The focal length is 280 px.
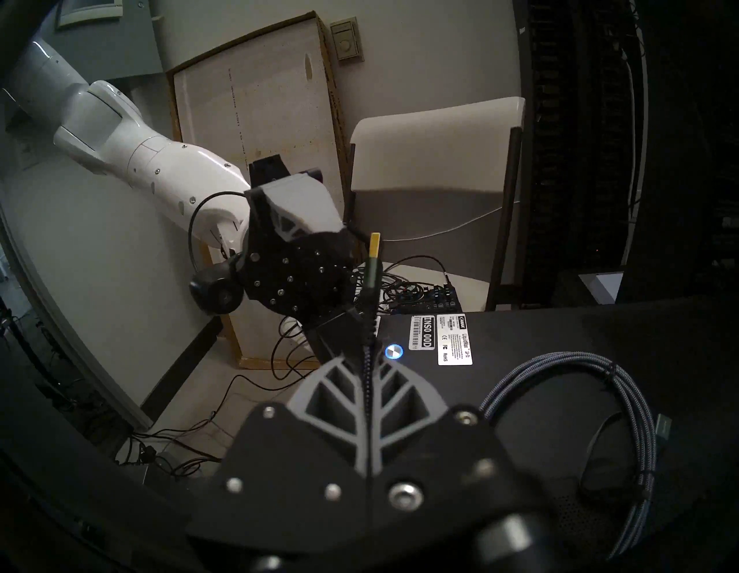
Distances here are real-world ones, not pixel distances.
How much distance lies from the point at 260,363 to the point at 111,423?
0.679 meters

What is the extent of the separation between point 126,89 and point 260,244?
4.448ft

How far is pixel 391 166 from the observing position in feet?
2.557

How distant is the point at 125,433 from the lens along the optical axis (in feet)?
3.147

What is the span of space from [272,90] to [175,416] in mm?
1293

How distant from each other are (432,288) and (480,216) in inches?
19.60

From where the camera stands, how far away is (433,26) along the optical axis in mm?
748

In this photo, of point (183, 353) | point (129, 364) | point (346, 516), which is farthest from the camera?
point (183, 353)

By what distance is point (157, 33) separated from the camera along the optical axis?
2.712ft

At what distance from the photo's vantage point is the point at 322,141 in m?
0.874

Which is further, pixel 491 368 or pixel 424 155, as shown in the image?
pixel 424 155

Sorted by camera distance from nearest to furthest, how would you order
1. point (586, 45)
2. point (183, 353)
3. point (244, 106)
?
1. point (586, 45)
2. point (244, 106)
3. point (183, 353)

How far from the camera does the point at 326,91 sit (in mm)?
816

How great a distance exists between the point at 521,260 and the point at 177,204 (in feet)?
3.482

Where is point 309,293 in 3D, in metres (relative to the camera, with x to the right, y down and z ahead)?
(-0.041, 0.010, 0.206)

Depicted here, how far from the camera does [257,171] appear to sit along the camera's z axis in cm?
16.7

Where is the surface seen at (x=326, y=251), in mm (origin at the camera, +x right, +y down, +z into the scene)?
(-28, -20, 198)

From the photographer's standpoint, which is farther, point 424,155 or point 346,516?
point 424,155

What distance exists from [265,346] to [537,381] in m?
1.203

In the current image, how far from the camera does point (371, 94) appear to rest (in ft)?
2.909

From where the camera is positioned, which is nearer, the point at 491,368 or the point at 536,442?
the point at 536,442

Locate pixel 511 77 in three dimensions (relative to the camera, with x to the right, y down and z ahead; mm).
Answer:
(461, -639, 782)

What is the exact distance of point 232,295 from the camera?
0.192m
